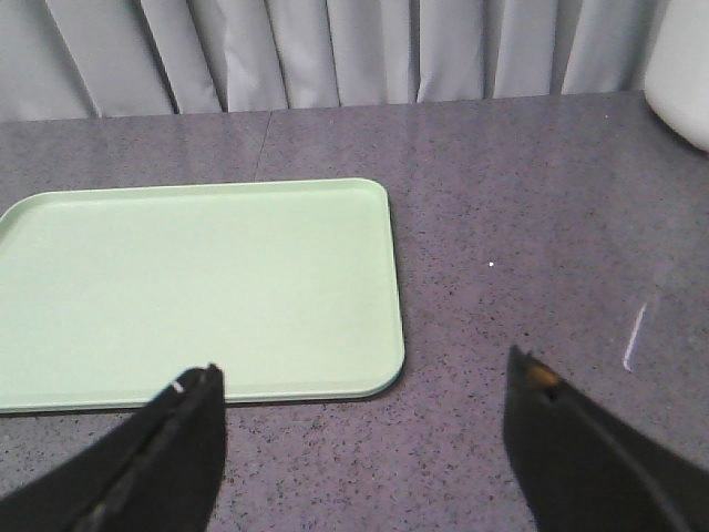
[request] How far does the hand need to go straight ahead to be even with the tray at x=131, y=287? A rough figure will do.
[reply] 32 cm
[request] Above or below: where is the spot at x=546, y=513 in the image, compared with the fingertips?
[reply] below
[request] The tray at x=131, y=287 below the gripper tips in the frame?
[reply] no
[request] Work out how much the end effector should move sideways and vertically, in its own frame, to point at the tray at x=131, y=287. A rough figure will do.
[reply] left: 19 cm, down: 12 cm
